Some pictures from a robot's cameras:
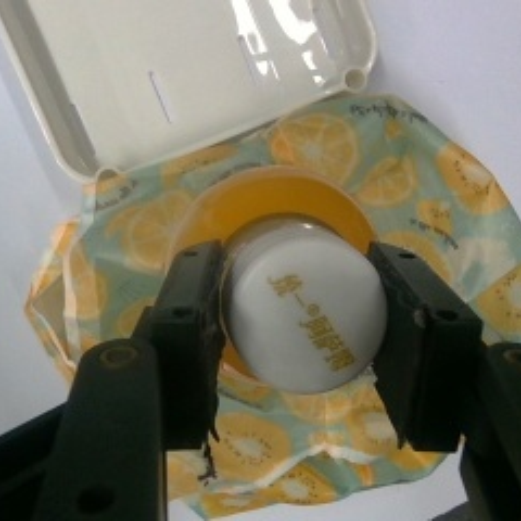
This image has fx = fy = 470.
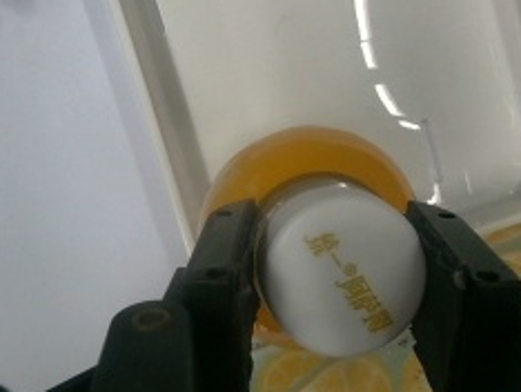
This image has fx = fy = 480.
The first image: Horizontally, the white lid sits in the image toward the left.
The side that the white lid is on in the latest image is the right.
